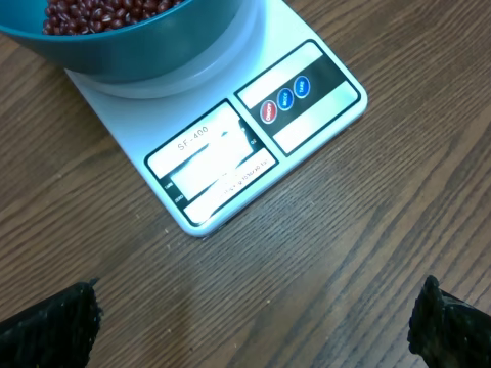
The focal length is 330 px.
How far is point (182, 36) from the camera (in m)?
0.163
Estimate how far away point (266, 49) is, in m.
0.226
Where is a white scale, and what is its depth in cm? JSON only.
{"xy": [215, 126], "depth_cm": 21.5}
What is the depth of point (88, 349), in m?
0.091
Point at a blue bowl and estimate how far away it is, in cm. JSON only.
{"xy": [129, 54], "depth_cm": 16.0}
